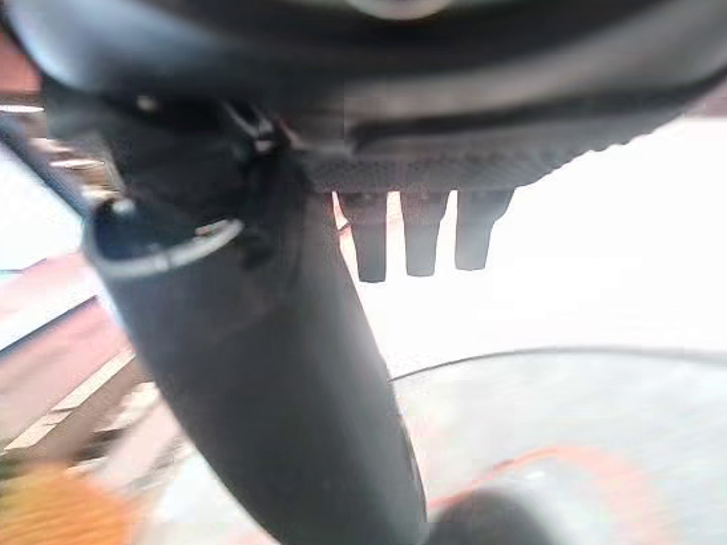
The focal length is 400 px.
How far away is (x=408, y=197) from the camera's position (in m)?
0.100

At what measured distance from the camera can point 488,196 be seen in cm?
9.9

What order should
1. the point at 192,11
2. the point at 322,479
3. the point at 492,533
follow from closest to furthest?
the point at 192,11
the point at 322,479
the point at 492,533

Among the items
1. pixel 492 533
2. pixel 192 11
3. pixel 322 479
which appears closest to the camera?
pixel 192 11

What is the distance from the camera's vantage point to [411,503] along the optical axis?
0.092 m

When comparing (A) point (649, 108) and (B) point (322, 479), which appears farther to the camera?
(B) point (322, 479)

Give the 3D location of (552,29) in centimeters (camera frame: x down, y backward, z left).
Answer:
(-2.5, -4.2, -2.0)

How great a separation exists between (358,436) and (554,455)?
0.140m

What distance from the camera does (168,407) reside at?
0.208 feet

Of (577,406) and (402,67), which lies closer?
(402,67)

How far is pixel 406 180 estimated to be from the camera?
68 mm

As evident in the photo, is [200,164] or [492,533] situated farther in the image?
[492,533]

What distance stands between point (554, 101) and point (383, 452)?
6.8 centimetres

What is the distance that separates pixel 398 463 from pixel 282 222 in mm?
60

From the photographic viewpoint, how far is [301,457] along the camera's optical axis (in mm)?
70

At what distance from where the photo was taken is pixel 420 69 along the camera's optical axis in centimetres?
4.6

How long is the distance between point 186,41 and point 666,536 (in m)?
0.185

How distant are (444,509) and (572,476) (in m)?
0.058

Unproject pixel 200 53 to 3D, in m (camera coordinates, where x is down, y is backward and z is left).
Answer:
(-0.024, -0.046, 0.018)

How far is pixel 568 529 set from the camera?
13.8 cm

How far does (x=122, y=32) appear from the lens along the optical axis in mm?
46

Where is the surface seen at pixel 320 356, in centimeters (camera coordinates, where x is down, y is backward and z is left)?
(1.4, -6.4, 0.7)

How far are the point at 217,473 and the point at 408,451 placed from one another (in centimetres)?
4.4
